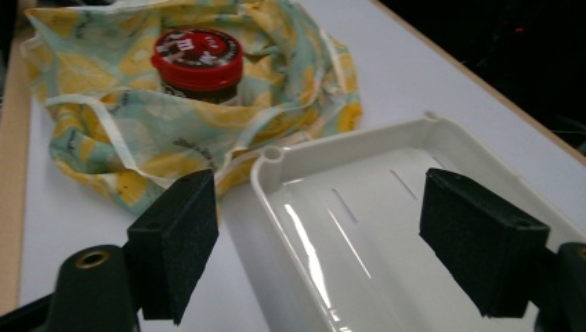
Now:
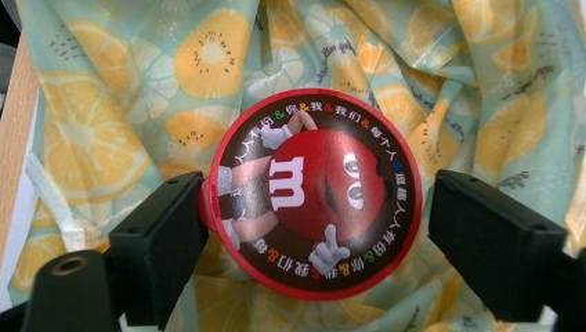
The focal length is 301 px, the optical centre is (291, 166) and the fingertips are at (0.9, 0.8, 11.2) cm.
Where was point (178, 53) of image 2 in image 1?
[120, 63]
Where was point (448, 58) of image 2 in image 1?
[265, 45]
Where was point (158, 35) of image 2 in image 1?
[107, 56]
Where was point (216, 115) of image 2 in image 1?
[149, 78]
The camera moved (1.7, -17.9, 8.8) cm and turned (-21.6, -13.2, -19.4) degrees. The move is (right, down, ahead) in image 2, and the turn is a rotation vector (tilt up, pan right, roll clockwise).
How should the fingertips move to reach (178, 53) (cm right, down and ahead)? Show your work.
Same point in image 1: (120, 63)
Lens distortion: small
Without the rotation = (120, 63) rotated by (21.6, 13.2, 19.4) degrees = (240, -124)
Disparity in y = -124 - 53 = -177 px
Pixels from centre = -124 - 166 = -290 px
Depth = (focal length * move down - pixels from centre * move ahead) / disparity = (301 * (-17.9) - (-290) * 8.8) / (-177) = (-5387.9 - (-2552)) / (-177) = -2835.9 / (-177) = 16.0 cm
Right of the camera = (x - centre x) * depth / focal length = (178 - 291) * 16.0 / 301 = -6.0 cm
Down from the camera = (y - centre y) * depth / focal length = (53 - 166) * 16.0 / 301 = -6.0 cm
Offset = (right, down, depth) - fingertips = (-6.0, -6.0, 16.0) - (0.9, 0.8, 11.2) = (-6.9, -6.8, 4.8) cm
Would the fingertips close on that exact spot? no
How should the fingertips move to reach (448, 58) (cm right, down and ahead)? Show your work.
Same point in image 1: (265, 45)
Lens distortion: small
Without the rotation = (265, 45) rotated by (21.6, 13.2, 19.4) degrees = (415, -113)
Disparity in y = -113 - 58 = -171 px
Pixels from centre = -113 - 166 = -279 px
Depth = (focal length * move down - pixels from centre * move ahead) / disparity = (301 * (-17.9) - (-279) * 8.8) / (-171) = (-5387.9 - (-2455.2)) / (-171) = -2932.7 / (-171) = 17.2 cm
Right of the camera = (x - centre x) * depth / focal length = (448 - 291) * 17.2 / 301 = 9.0 cm
Down from the camera = (y - centre y) * depth / focal length = (58 - 166) * 17.2 / 301 = -6.2 cm
Offset = (right, down, depth) - fingertips = (9.0, -6.2, 17.2) - (0.9, 0.8, 11.2) = (8.1, -7.0, 6.0) cm
Would the fingertips close on that exact spot? no
